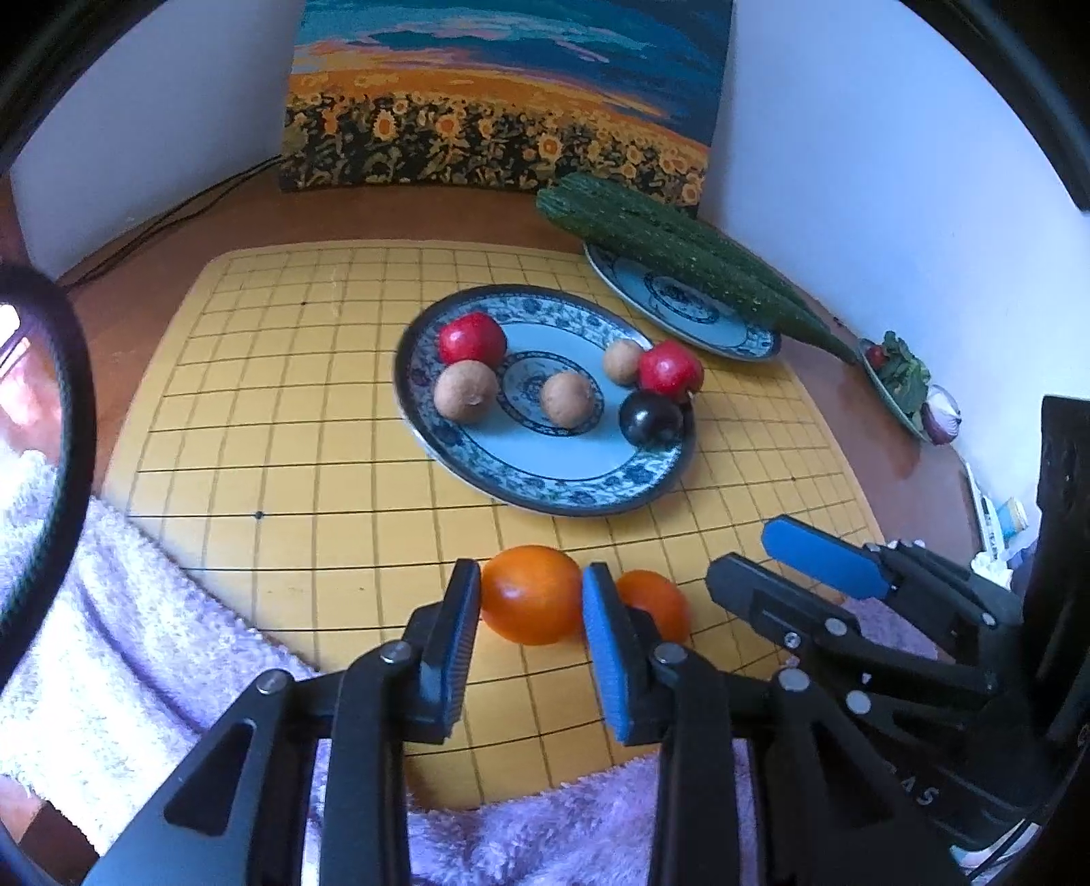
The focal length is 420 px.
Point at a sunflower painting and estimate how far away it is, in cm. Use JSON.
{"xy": [562, 118], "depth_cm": 32.7}
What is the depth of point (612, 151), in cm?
36.5
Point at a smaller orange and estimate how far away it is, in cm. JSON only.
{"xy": [648, 591], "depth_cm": 12.9}
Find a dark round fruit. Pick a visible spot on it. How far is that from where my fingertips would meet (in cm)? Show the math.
Where the fingertips would meet: at (526, 573), depth ≈ 13.1 cm
Dark round fruit: at (652, 420), depth ≈ 18.0 cm
Forward = object depth - fingertip depth = 18.0 - 13.1 = 4.9 cm
Right of the fingertips ≈ 5.7 cm
Down from the fingertips ≈ -5.5 cm
Total distance = sqrt(forward^2 + right^2 + down^2) = sqrt(4.9^2 + 5.7^2 + (-5.5)^2) = 9.3 cm
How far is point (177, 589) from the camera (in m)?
0.102
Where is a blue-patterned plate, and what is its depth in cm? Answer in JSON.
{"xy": [516, 456], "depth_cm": 17.6}
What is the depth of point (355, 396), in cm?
17.8
